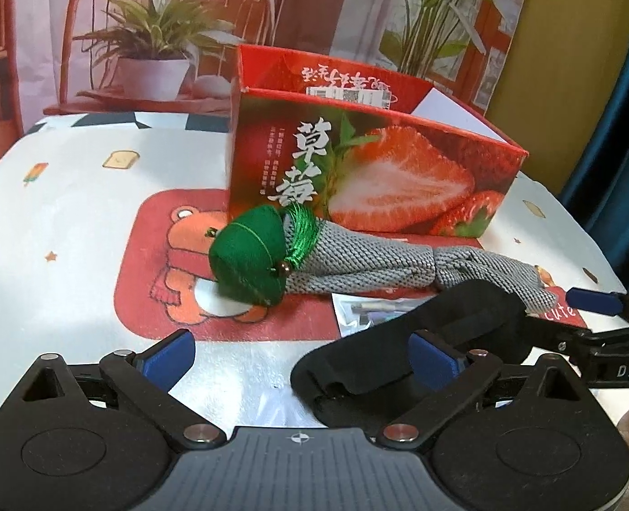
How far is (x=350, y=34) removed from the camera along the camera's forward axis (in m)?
0.540

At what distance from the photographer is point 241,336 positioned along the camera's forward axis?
228 millimetres

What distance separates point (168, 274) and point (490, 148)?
0.320 m

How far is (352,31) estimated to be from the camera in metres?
0.537

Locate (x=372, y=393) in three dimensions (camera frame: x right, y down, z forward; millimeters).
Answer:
(38, 89, 202)

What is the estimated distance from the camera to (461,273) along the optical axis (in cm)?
29.9

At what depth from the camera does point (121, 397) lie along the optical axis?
0.231 feet

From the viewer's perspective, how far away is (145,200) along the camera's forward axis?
0.306m

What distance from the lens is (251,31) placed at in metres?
0.508

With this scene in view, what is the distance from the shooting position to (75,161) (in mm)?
327

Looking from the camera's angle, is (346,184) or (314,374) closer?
(314,374)

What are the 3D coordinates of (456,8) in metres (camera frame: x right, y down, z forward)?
(0.295, -0.498, 0.503)

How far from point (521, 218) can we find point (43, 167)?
69.8 cm

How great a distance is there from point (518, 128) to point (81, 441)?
2.967 ft

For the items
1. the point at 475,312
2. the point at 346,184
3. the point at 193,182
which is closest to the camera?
the point at 475,312

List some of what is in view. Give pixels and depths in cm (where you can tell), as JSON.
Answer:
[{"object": "cartoon-printed tablecloth", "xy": [58, 228], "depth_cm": 24.9}, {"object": "rolled grey knit cloth", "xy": [380, 260], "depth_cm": 27.0}, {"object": "black eye mask", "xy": [402, 346]}, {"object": "red bear placemat", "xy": [162, 273], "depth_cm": 24.9}, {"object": "tassel", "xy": [253, 255], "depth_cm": 20.8}, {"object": "small clear plastic packet", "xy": [366, 314]}]

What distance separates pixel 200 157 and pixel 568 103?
81.5 cm

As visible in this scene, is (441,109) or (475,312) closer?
(475,312)
